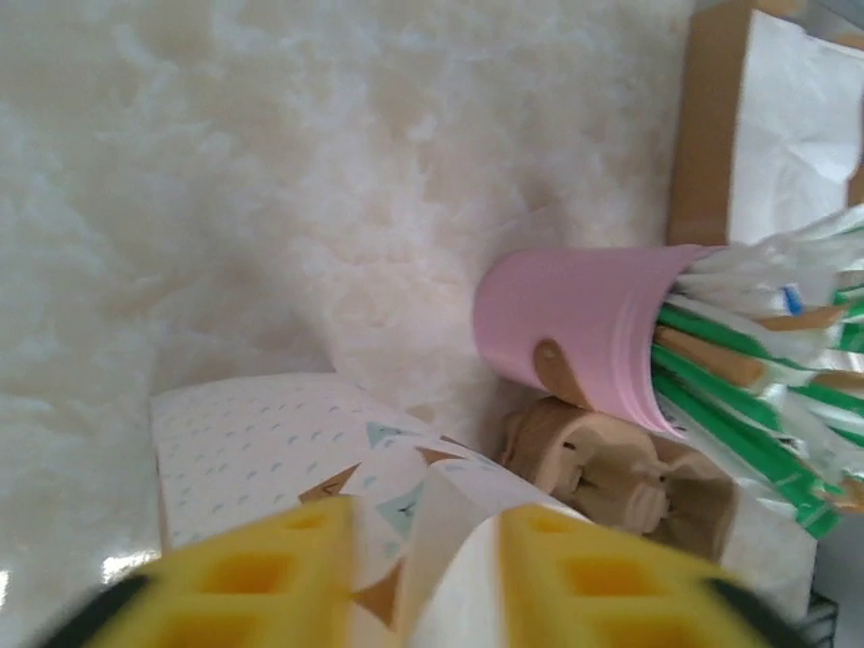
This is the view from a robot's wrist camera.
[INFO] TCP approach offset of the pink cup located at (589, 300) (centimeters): 20.0
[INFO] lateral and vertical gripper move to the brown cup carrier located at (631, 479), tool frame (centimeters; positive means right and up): (+14.7, -19.2)
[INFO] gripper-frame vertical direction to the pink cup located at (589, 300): down
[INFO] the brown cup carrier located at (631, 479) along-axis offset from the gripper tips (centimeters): 22.5
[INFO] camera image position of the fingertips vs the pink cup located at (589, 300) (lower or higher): lower
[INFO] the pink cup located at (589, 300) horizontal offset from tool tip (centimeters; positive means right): +8.9
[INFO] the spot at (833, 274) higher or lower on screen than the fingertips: higher
